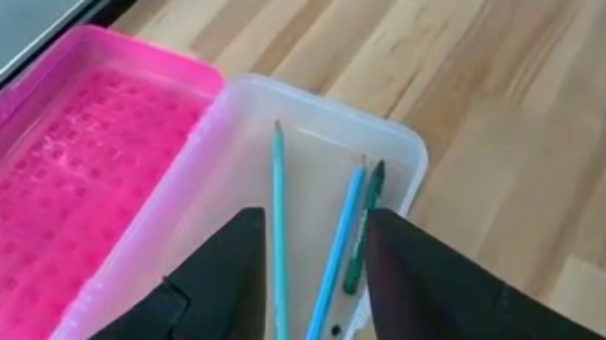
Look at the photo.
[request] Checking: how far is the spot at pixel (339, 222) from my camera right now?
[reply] approx. 36.1cm
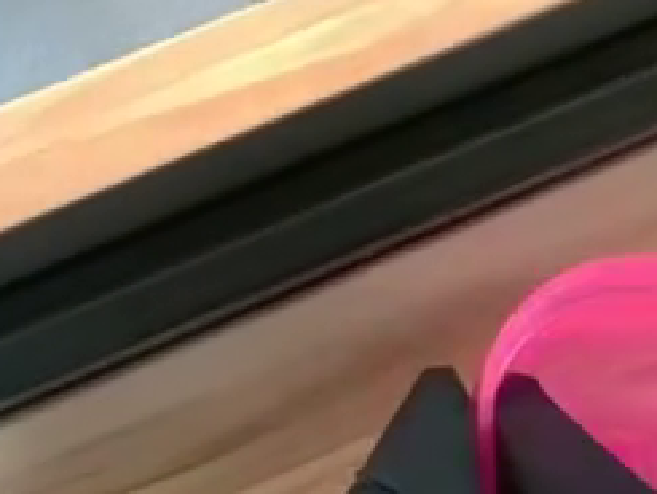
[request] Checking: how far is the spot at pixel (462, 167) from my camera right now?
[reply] approx. 11.1cm
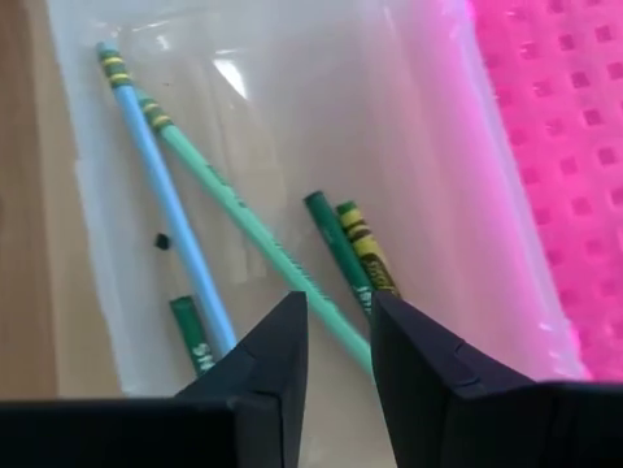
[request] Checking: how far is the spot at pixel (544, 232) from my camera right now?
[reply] approx. 17.3cm
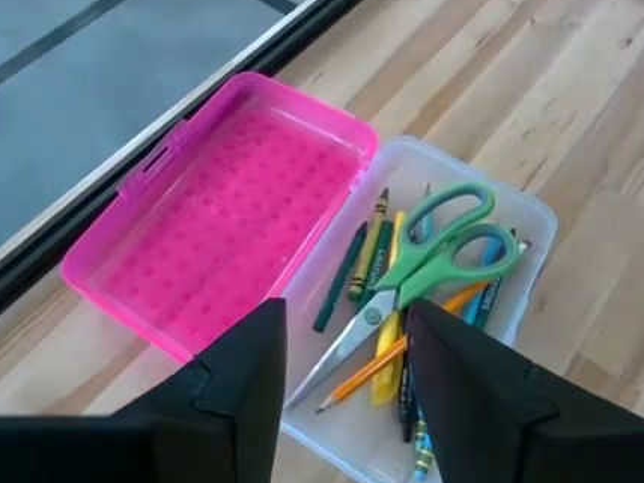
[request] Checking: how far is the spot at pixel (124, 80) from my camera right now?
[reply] approx. 162.2cm
